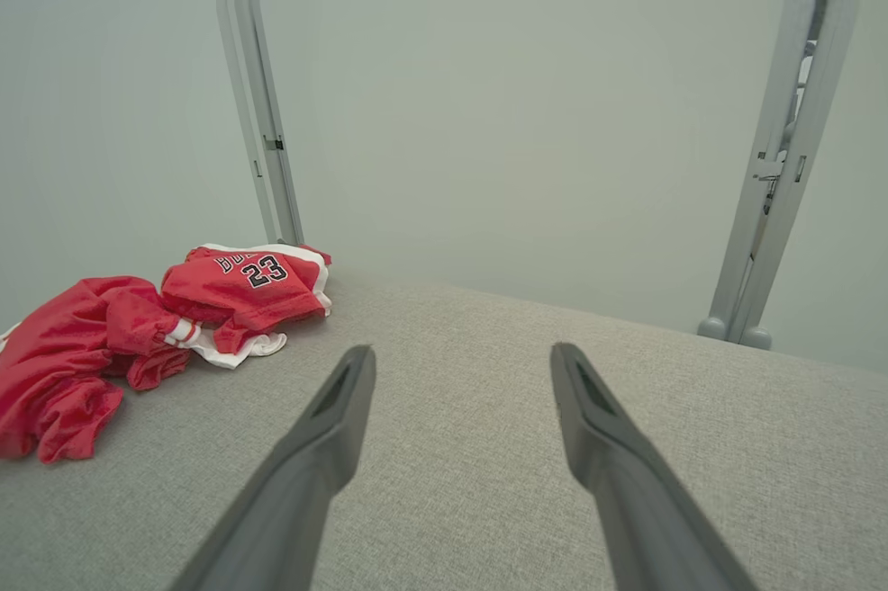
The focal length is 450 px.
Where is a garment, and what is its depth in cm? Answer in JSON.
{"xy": [240, 289], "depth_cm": 40.2}
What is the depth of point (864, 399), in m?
0.332
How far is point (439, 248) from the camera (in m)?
0.962
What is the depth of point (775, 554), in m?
0.219
